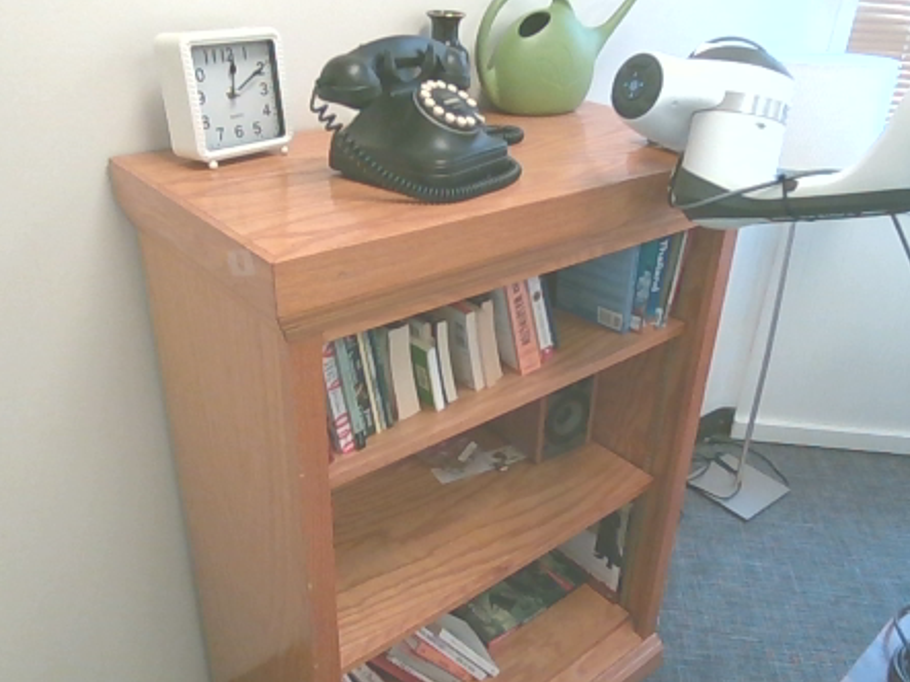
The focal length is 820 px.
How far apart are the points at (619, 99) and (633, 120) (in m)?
0.03
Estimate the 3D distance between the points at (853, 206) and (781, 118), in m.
0.14
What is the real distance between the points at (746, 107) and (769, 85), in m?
0.03
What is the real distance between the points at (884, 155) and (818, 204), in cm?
7.2
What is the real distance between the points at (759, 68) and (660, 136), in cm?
12.3
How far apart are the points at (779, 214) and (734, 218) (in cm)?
4.8
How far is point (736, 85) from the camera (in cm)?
82.2
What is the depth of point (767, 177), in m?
0.84
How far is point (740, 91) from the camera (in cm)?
82.1
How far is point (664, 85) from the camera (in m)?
0.84
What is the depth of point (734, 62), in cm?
82.7
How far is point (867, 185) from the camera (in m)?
0.73
